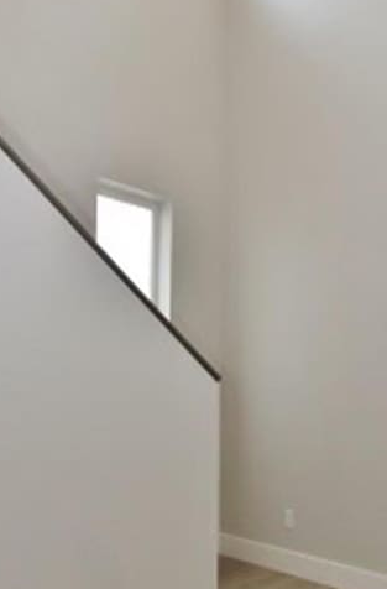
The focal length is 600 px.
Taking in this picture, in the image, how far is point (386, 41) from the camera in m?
3.52

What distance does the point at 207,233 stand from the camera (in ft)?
14.1

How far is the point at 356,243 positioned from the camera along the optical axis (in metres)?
3.53

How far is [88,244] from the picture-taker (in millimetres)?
1841

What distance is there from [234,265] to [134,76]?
138cm

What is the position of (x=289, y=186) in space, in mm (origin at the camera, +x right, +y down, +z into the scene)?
(640, -701, 3964)

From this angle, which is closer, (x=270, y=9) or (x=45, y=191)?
(x=45, y=191)

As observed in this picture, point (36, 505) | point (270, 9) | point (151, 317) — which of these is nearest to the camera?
point (36, 505)

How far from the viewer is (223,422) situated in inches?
165

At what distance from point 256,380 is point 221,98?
205cm

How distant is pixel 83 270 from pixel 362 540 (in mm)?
2458

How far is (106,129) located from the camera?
147 inches

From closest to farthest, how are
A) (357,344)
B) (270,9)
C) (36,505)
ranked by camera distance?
(36,505) < (357,344) < (270,9)

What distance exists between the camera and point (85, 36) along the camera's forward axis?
3.65 meters

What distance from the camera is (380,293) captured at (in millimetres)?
3377

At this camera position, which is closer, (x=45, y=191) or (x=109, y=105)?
(x=45, y=191)

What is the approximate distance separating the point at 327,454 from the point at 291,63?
255 cm

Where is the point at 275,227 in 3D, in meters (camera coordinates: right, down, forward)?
(0.55, -0.44, 4.03)

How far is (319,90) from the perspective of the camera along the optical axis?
12.6ft

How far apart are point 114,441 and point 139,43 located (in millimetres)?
2905

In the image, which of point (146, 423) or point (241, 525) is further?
point (241, 525)

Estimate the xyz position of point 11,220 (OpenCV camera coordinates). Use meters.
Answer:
(-0.48, -0.19, 1.68)

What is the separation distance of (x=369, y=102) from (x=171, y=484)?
103 inches
